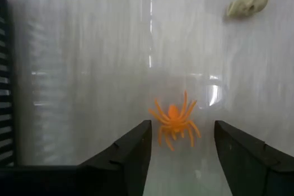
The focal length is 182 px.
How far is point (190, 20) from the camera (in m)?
0.109
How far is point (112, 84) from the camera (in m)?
0.110
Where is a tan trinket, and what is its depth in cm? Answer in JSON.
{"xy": [245, 5], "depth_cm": 10.2}
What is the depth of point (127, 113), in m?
0.110
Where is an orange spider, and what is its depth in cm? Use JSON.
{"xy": [174, 120], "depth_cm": 11.0}
